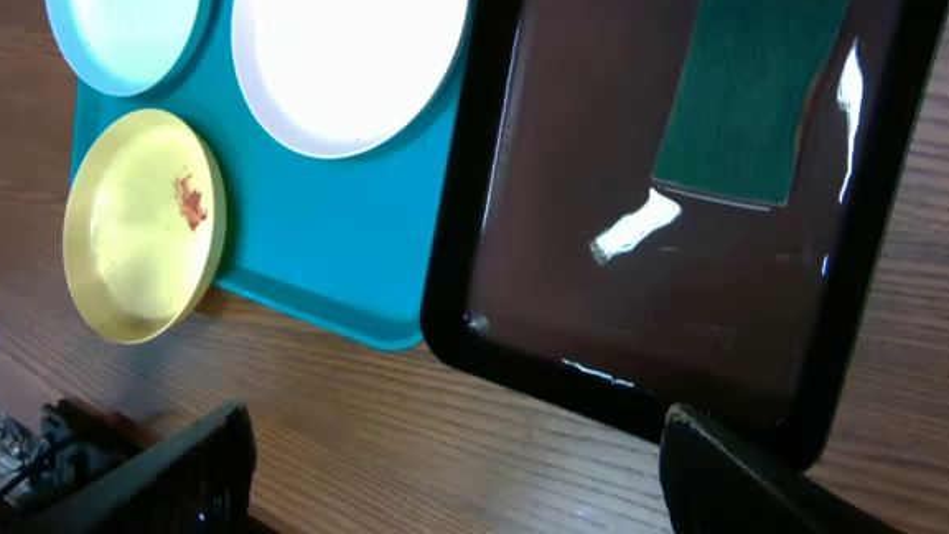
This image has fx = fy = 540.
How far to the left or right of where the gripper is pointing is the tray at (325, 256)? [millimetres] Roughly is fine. 91 to the left
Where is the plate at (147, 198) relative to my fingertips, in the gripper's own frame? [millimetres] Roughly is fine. 261 to the left, 86 down, 345 forward
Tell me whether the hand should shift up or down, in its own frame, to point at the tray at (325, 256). down
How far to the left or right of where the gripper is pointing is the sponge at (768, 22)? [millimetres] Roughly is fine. 128 to the right
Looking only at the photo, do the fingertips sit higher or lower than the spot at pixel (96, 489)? higher
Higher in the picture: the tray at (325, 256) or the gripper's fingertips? the tray at (325, 256)
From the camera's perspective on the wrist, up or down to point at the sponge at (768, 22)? up
